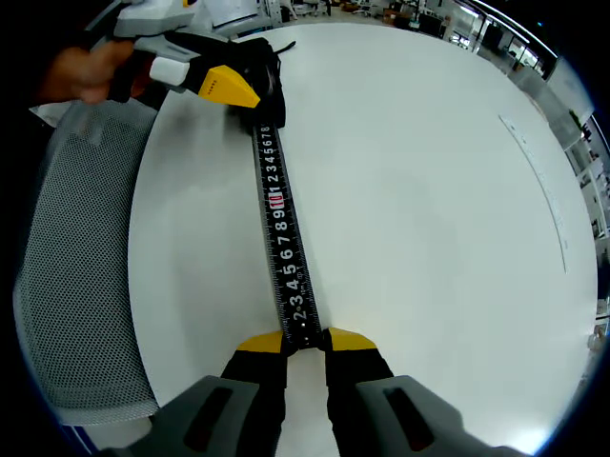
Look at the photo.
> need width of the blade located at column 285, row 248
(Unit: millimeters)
Roughly 22 millimeters.
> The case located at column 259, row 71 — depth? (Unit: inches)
It's roughly 4.6 inches from the lens.
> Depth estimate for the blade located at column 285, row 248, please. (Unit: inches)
5.0 inches from the camera.
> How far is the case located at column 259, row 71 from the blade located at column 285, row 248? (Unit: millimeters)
It comes to 140 millimeters.
